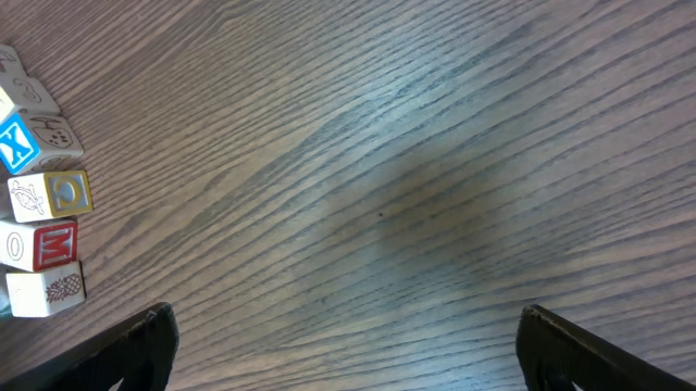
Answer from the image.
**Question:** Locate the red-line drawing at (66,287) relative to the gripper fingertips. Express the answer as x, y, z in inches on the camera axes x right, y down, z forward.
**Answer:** [-7.7, 1.2, 6.0]

